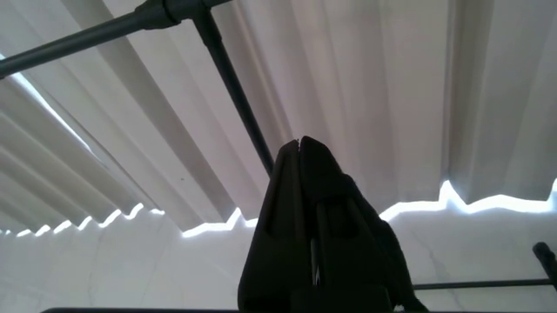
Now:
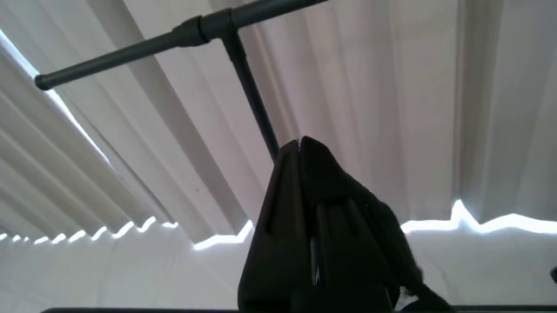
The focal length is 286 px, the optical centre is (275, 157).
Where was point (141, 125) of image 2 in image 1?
[119, 112]
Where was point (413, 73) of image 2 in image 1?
[403, 52]
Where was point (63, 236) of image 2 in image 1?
[47, 228]
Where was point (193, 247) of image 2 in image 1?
[181, 234]
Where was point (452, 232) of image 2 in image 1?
[440, 212]
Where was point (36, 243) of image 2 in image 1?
[19, 235]
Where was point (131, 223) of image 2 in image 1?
[118, 211]
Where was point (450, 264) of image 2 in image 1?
[438, 245]
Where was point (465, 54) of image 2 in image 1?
[456, 31]
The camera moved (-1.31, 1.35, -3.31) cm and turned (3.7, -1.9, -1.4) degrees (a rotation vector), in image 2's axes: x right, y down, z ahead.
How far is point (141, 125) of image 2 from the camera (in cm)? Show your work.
In image 1: (119, 112)
Lens distortion: small
Without the rotation = (119, 112) rotated by (-3.7, 1.9, 1.4) degrees = (133, 128)
Disparity in x = 133 - 141 = -8 px, too small to triangulate
Estimated depth ≈ 113.7 cm
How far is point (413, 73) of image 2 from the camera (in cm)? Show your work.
In image 1: (403, 52)
Lens distortion: small
Without the rotation = (403, 52) rotated by (-3.7, 1.9, 1.4) degrees = (414, 74)
Disparity in x = 414 - 413 = 1 px, too small to triangulate
Estimated depth ≈ 85.1 cm
